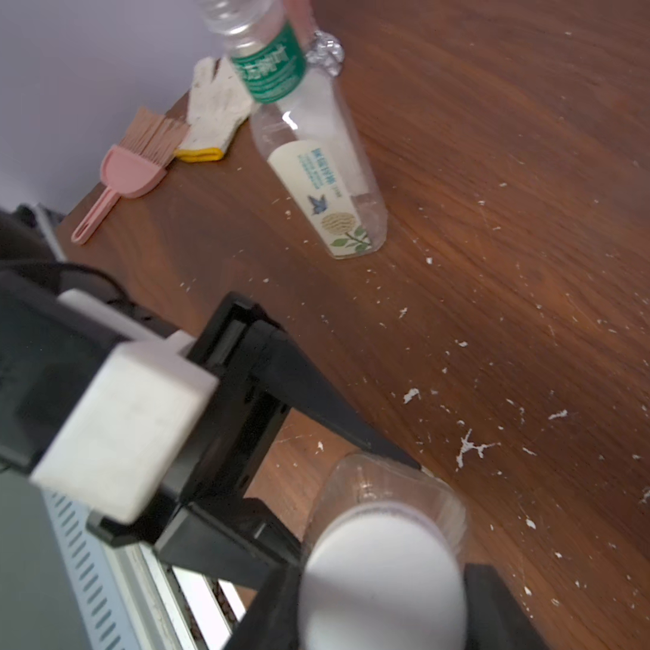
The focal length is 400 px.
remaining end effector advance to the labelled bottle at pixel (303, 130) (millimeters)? 233mm
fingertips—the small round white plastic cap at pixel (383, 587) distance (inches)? 0.7in
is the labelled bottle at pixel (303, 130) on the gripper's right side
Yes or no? No
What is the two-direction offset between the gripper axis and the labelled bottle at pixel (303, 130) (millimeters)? Left by 42mm / up by 97mm
